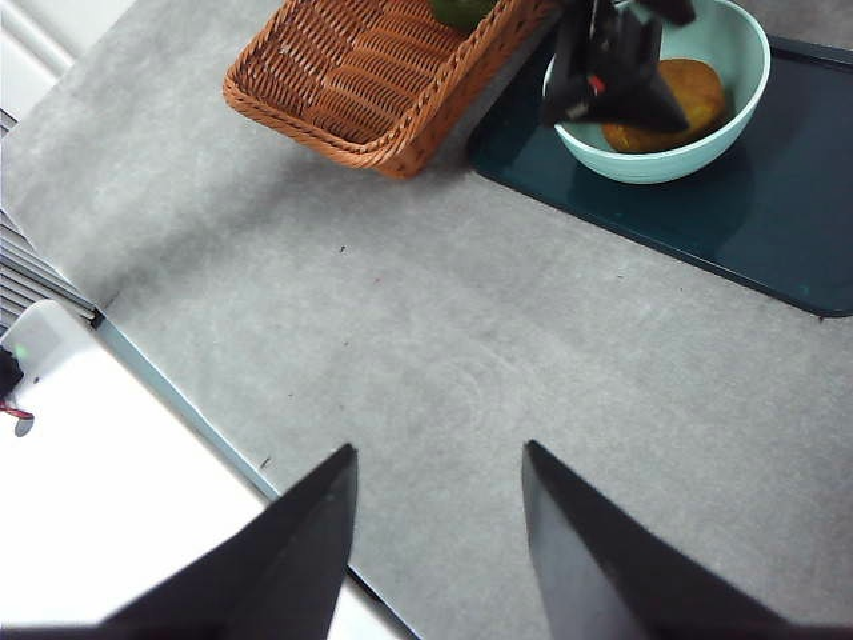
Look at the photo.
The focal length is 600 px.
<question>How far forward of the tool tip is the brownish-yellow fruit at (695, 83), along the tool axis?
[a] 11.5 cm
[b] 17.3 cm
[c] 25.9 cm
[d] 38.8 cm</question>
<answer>c</answer>
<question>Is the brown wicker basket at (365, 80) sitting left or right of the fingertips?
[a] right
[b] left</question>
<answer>b</answer>
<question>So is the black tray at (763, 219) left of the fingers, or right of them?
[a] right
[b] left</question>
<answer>a</answer>
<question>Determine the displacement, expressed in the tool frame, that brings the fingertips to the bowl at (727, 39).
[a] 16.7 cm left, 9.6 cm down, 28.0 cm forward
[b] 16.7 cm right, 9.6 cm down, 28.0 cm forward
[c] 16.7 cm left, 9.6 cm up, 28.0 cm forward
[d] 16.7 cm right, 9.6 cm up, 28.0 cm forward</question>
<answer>d</answer>
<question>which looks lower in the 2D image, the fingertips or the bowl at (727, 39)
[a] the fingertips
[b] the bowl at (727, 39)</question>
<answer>a</answer>
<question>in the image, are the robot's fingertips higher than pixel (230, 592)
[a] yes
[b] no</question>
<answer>a</answer>
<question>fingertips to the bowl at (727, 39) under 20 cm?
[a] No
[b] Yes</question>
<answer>a</answer>
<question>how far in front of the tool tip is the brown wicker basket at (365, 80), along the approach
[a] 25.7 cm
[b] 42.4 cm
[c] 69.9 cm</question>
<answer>b</answer>
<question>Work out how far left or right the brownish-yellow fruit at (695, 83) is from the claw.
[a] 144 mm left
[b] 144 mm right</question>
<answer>b</answer>
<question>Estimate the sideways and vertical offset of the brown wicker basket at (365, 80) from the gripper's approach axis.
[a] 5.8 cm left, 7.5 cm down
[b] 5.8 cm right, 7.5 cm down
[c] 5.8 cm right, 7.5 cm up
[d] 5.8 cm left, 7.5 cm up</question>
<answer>d</answer>
